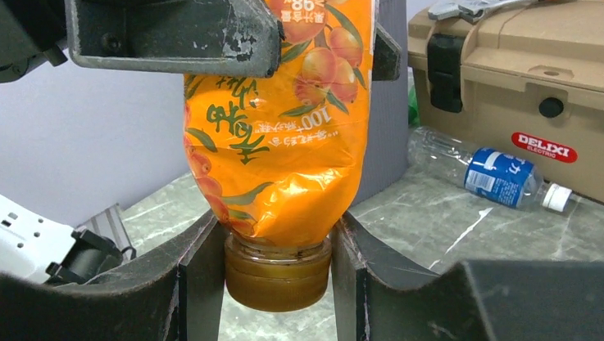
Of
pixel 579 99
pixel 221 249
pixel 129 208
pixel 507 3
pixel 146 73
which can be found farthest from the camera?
pixel 129 208

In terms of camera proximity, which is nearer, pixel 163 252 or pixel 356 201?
pixel 163 252

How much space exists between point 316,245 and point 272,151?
3.7cm

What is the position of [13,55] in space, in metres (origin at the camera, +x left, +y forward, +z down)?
(0.170, 0.204, -0.068)

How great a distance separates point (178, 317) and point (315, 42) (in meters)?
0.077

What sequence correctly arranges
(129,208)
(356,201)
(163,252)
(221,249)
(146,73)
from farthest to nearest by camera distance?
(129,208) > (146,73) > (356,201) > (221,249) > (163,252)

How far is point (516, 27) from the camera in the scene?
409 millimetres

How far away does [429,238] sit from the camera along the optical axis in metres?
0.473

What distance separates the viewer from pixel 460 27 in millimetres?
452

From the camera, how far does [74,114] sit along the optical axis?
614mm

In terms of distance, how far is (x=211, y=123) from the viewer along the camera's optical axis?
103 mm

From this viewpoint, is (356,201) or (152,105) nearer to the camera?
(356,201)

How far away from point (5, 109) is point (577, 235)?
831 millimetres

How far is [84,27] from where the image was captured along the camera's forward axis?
0.383 feet

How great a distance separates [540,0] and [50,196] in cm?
81.8

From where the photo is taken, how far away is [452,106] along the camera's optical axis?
1.658ft

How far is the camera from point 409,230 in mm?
492

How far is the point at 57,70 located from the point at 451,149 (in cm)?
63.3

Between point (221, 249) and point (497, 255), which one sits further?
point (497, 255)

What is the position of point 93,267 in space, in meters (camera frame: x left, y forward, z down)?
(0.243, 0.405, 0.113)

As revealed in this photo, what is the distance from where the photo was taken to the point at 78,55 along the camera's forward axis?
11.8 centimetres

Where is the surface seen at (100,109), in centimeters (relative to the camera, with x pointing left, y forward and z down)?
(36.6, 63.5, -11.2)

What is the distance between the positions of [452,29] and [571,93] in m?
0.163
